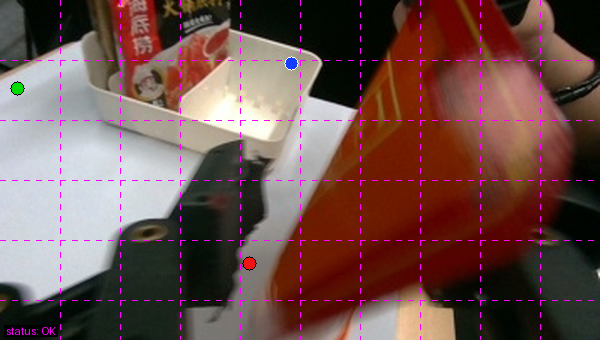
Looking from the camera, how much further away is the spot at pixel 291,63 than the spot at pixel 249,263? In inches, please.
Looks like 5.1in.
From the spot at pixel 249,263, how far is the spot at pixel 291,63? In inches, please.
Best guess: 9.7in.
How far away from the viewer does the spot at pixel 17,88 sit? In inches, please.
Somewhere near 16.5in.
